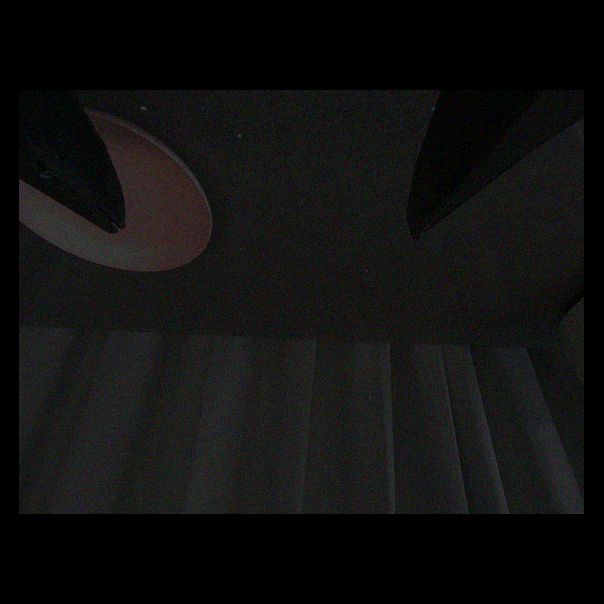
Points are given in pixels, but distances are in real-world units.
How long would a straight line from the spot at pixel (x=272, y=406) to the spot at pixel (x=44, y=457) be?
397 mm
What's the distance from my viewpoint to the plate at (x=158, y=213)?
423 mm
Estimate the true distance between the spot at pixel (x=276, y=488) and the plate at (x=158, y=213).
463 mm
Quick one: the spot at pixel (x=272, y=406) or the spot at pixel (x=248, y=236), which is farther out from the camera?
The spot at pixel (x=272, y=406)
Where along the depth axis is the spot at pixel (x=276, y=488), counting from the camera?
576 mm
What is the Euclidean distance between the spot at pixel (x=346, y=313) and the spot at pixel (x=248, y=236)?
261 mm
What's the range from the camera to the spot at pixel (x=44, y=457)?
596 mm
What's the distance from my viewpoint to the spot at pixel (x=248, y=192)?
401 mm
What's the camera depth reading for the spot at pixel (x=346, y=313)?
646 mm
